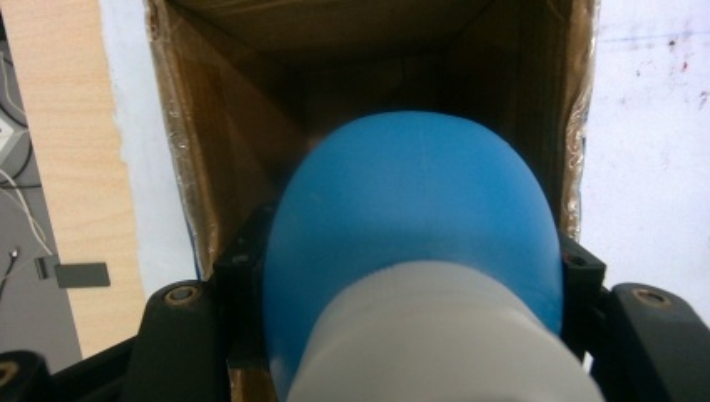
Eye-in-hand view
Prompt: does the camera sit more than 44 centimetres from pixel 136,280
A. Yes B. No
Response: B

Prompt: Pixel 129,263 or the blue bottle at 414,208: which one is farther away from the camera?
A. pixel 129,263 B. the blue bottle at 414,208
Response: A

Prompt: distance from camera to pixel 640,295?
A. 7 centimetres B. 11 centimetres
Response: A

